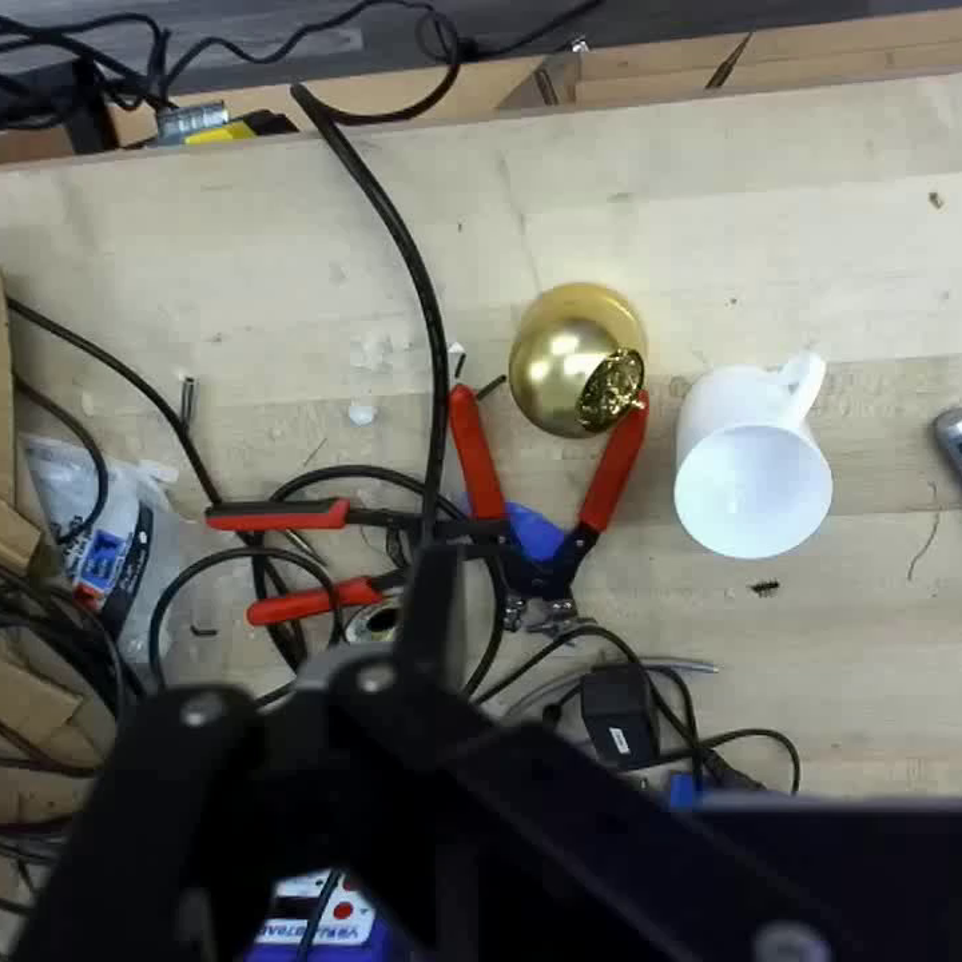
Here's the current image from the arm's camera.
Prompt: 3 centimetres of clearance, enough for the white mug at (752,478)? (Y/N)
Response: N.

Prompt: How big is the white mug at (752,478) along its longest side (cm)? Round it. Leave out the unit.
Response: 10

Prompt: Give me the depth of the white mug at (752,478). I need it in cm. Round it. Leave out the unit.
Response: 46

